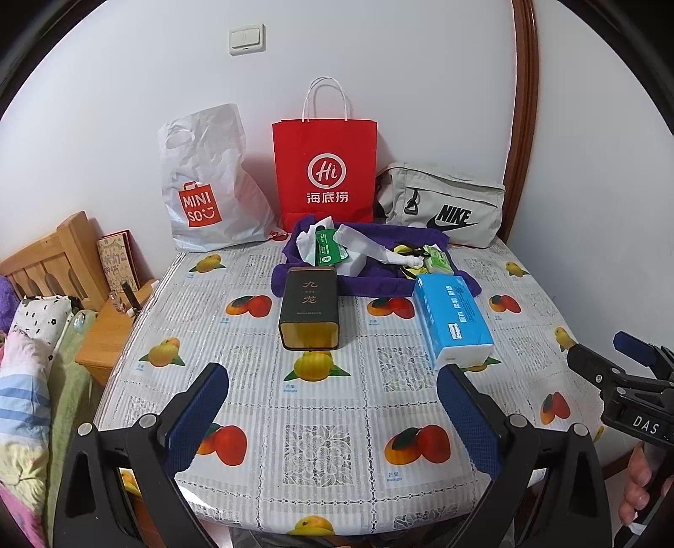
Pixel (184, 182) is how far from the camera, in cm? 42.4 centimeters from the camera.
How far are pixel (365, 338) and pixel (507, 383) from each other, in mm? They're about 239 millimeters apart.
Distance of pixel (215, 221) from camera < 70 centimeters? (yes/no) Yes.
